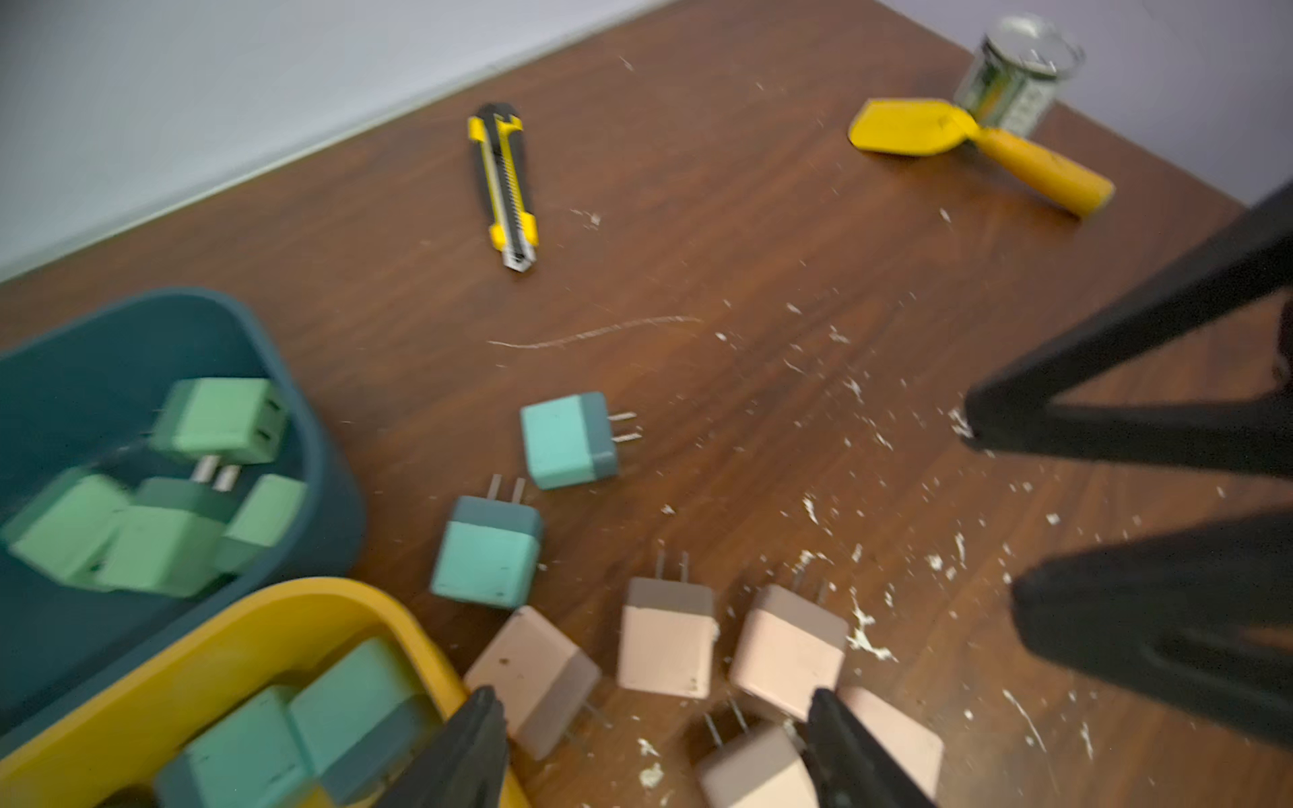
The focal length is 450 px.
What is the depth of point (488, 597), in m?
0.205
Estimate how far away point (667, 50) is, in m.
0.456
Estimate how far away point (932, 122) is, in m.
0.374
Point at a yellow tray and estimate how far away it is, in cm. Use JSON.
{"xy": [280, 635], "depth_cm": 17.9}
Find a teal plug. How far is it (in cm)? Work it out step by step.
Location: (487, 562)
Edge pixels: (446, 528), (538, 552)
Apparent span = √((538 - 446)² + (552 - 528)²) = 95 px
Actual span ≈ 4.4 cm
Depth = focal length · actual span / apparent span = 450 · 4.4 / 95 = 20.8 cm
